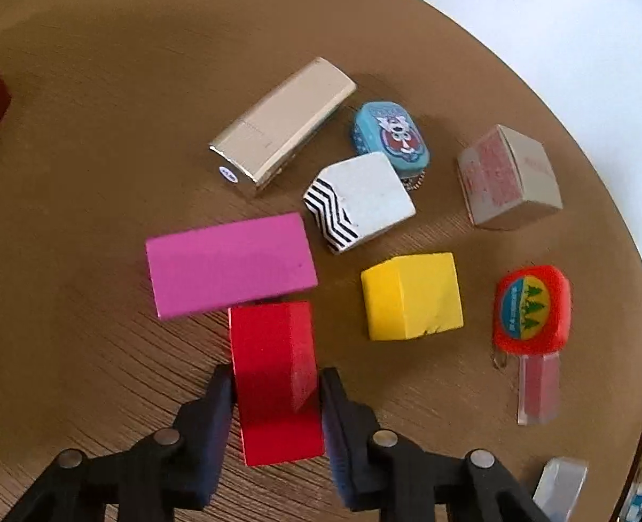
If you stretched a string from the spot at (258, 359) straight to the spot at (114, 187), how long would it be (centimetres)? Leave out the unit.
10.0
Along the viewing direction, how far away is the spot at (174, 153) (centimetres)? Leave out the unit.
13.8
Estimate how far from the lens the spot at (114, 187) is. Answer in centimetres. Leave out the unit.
12.5
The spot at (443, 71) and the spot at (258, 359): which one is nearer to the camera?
spot at (258, 359)
